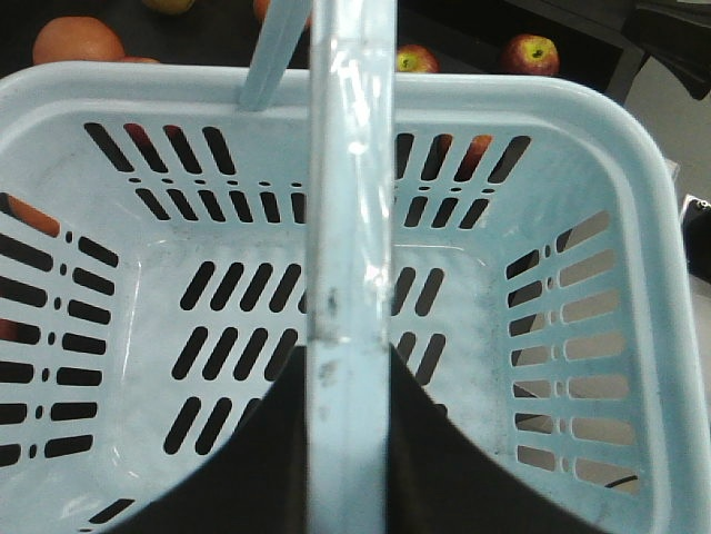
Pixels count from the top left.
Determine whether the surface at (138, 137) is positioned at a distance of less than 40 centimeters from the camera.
Yes.
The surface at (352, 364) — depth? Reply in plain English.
Maybe 8.3 centimeters.
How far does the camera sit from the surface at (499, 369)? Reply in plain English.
Somewhere near 32.3 centimeters.
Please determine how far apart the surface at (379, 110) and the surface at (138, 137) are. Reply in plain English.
Somewhere around 18.1 centimeters.
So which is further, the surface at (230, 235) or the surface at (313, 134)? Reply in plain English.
The surface at (230, 235), it's more distant.
